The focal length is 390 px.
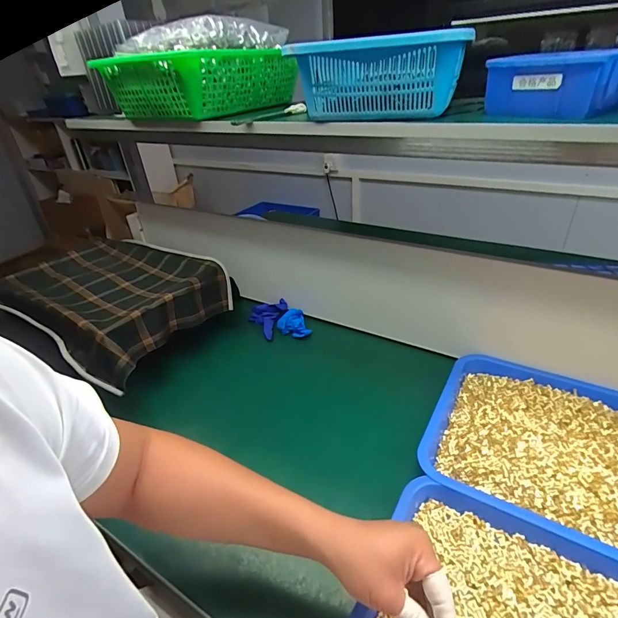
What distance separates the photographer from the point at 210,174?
2.636m

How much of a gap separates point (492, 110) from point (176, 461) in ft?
1.836

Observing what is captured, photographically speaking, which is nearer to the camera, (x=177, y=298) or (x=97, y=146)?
(x=177, y=298)

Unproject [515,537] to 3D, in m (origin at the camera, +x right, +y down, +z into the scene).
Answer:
(0.253, 0.280, 0.473)

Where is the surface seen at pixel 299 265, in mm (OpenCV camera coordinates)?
(-22, -99, 876)

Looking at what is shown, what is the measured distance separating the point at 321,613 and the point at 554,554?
0.923 ft

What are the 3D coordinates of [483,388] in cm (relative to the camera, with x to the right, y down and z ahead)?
(30.0, 13.7, 66.3)

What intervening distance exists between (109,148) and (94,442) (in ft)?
8.000

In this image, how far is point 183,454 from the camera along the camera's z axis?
40.2 centimetres

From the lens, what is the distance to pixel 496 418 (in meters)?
0.603

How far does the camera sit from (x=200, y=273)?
0.838m

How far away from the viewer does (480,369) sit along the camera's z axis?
71.4 cm

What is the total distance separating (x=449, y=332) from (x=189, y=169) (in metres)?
2.350

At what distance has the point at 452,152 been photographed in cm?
50.5

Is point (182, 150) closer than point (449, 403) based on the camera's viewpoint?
No

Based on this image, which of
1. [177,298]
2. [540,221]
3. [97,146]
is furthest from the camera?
[97,146]

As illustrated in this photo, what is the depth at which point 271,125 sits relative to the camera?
585 mm

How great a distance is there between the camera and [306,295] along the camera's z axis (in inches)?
35.84

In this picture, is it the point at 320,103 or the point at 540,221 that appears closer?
the point at 320,103

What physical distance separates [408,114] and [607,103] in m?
0.221

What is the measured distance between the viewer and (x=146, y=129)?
2.362ft

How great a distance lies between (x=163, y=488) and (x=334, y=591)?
0.796 feet

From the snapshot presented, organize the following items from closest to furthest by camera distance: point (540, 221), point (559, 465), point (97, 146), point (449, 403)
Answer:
point (559, 465)
point (449, 403)
point (540, 221)
point (97, 146)
